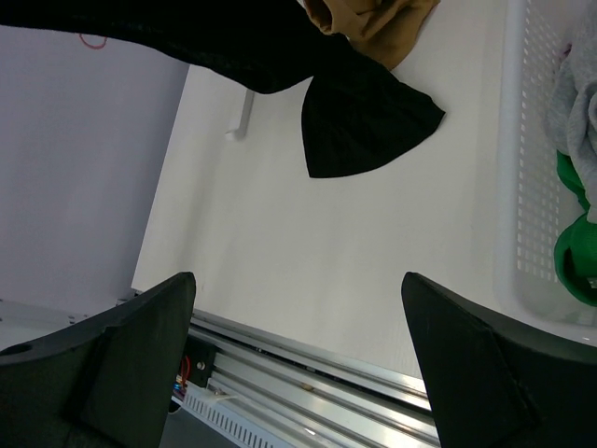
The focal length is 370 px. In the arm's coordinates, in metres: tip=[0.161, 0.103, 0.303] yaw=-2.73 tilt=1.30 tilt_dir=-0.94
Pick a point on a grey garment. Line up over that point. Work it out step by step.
Grey garment: at (571, 120)
Going straight down, the gripper lands at: (490, 324)
Error right in the picture ≈ 0.106 m
Error up in the picture ≈ 0.127 m
Picture right, in the arm's axes = (cos(yaw), sin(yaw)) = (cos(-2.73), sin(-2.73)) = (-0.916, -0.400)
Picture up, in the arm's axes = (-sin(yaw), cos(yaw)) = (0.400, -0.916)
Move = error right × picture right + error up × picture up = 0.106 × (-0.916, -0.400) + 0.127 × (0.400, -0.916) = (-0.046, -0.159) m
New position = tip + move = (0.161, 0.103) + (-0.046, -0.159) = (0.115, -0.056) m
Distance to move = √((-0.046)² + (-0.159)²) = 0.166 m
Lined up already (within 0.02 m)? 0.166 ≥ 0.02, so no
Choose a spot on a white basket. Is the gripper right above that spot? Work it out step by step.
White basket: at (537, 207)
Going straight down, the gripper lands at: (490, 324)
Error right in the picture ≈ 0.069 m
Error up in the picture ≈ 0.086 m
Picture right, in the arm's axes = (cos(yaw), sin(yaw)) = (cos(-2.73), sin(-2.73)) = (-0.916, -0.400)
Picture up, in the arm's axes = (-sin(yaw), cos(yaw)) = (0.400, -0.916)
Move = error right × picture right + error up × picture up = 0.069 × (-0.916, -0.400) + 0.086 × (0.400, -0.916) = (-0.029, -0.106) m
New position = tip + move = (0.161, 0.103) + (-0.029, -0.106) = (0.132, -0.003) m
Distance to move = √((-0.029)² + (-0.106)²) = 0.110 m
Lined up (within 0.02 m)? 0.110 ≥ 0.02, so no
